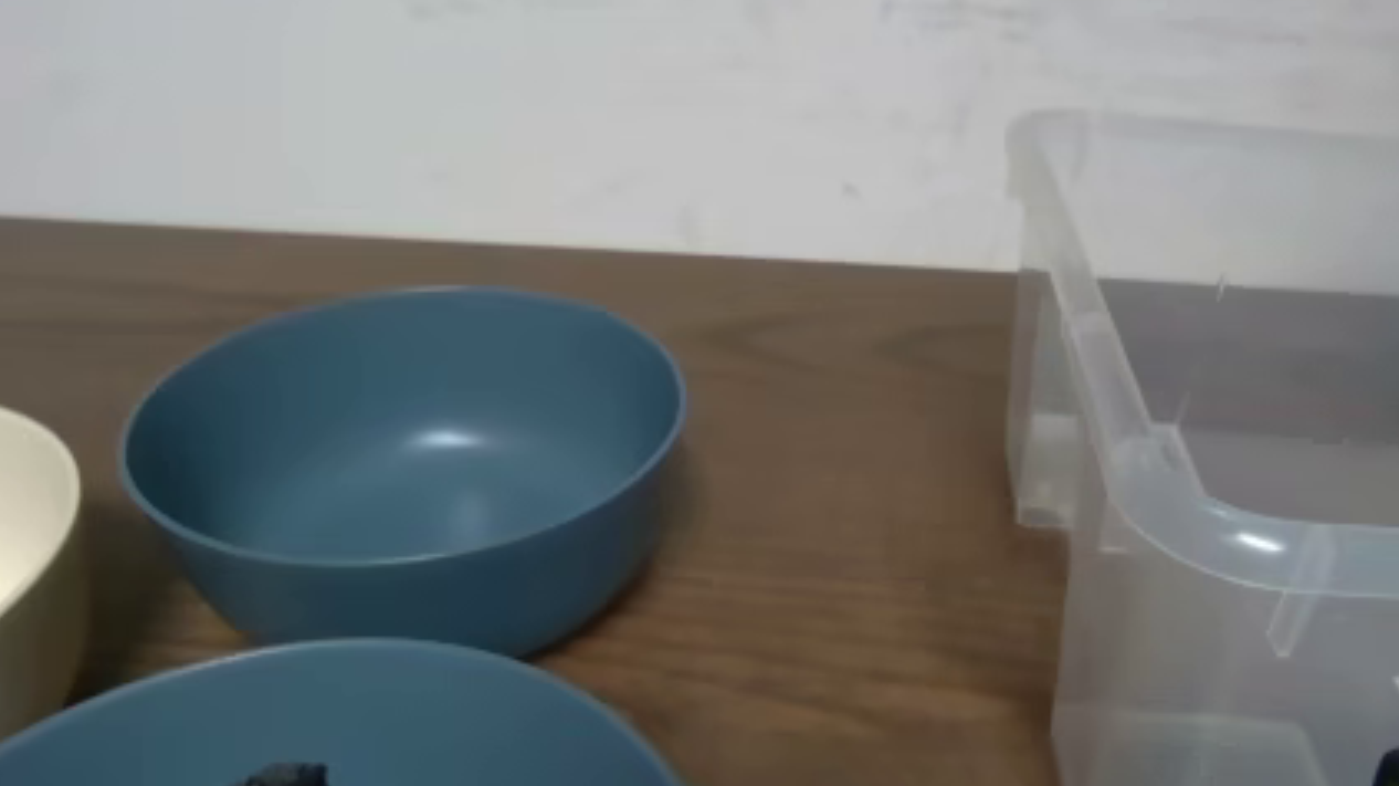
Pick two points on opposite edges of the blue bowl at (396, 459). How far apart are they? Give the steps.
True span ≈ 15.3 cm
Opposite edges: (123, 455), (660, 477)
Span in the image = √((660 − 123)² + (477 − 455)²) = 537 px
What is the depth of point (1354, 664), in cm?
20.4
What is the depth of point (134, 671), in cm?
31.8
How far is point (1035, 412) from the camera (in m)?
0.377
